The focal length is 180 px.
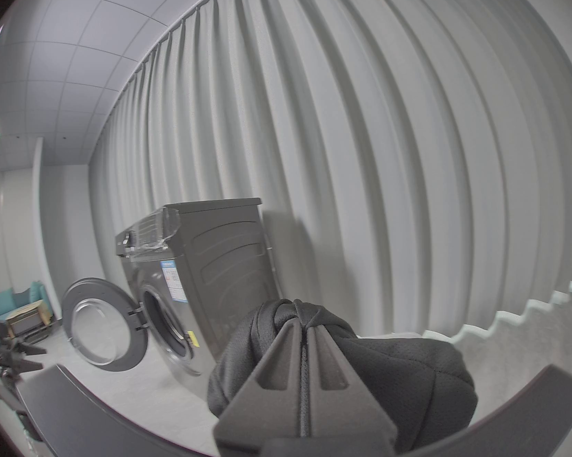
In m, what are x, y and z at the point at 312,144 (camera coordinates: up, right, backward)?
(0.380, 0.115, -0.753)

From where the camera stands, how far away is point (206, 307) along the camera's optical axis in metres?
0.429

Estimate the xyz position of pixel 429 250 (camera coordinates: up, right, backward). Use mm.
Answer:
(-93, 602, -613)

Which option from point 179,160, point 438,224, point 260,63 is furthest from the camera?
point 179,160

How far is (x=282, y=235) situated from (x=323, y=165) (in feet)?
1.271

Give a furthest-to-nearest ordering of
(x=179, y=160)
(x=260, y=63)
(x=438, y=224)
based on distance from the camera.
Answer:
1. (x=179, y=160)
2. (x=260, y=63)
3. (x=438, y=224)

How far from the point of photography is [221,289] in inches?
19.06

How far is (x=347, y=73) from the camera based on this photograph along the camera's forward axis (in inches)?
23.78

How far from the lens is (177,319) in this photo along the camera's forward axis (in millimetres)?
456

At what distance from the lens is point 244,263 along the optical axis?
1.948ft

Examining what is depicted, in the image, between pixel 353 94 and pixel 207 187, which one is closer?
pixel 353 94

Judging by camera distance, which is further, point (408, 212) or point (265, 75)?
point (265, 75)

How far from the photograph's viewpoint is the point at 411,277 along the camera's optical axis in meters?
0.634

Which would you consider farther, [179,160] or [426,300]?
[179,160]

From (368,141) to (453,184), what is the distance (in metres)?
0.385

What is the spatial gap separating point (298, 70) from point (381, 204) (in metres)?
0.755

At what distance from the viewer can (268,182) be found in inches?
33.35

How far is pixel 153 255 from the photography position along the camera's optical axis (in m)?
0.432

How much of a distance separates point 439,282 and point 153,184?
6.381 feet

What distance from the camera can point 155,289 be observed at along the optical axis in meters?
0.503

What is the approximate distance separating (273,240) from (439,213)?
0.746 m

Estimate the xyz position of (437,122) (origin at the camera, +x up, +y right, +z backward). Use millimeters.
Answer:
(413, 576, -484)

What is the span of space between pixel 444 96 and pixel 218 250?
104.6 centimetres
